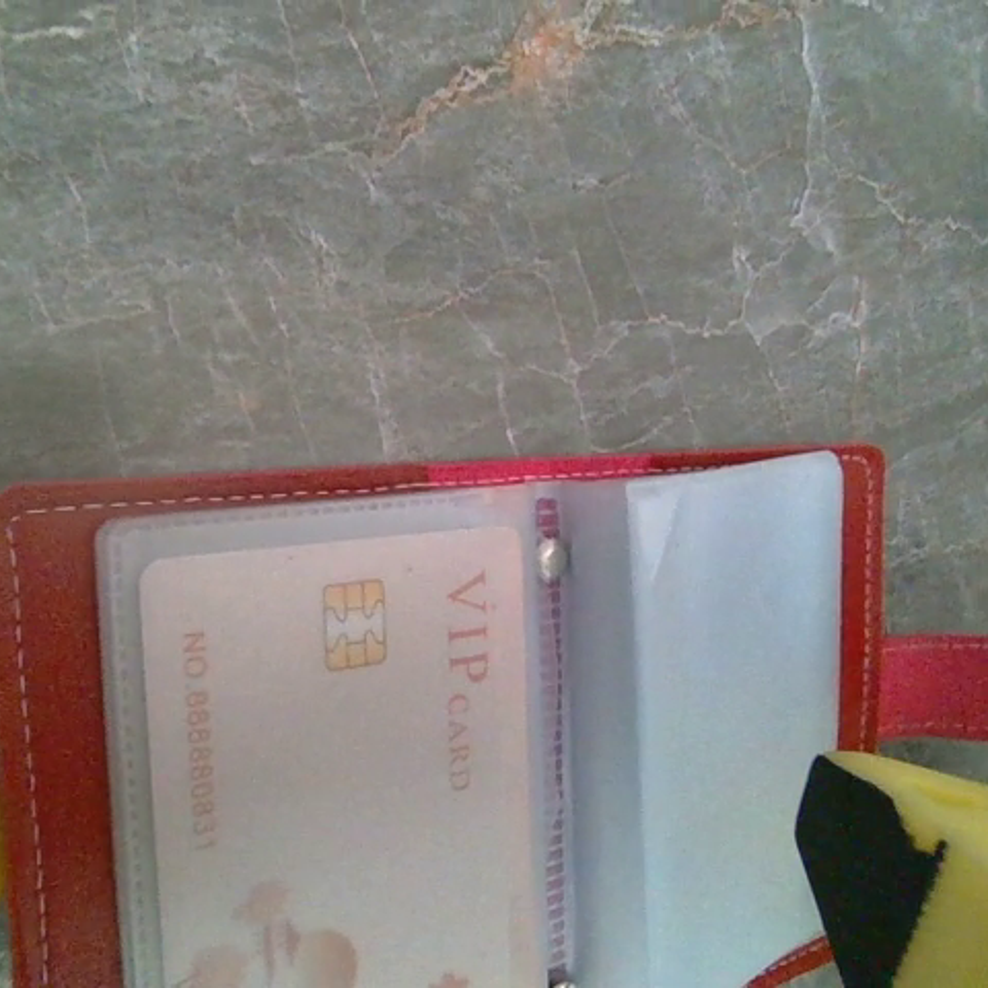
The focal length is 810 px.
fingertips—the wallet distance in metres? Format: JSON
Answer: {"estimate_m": 0.020}
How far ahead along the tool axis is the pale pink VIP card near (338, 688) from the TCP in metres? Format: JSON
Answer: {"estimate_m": 0.013}
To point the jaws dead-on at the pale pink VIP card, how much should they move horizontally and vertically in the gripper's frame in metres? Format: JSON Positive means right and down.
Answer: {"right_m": -0.008, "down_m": -0.005}
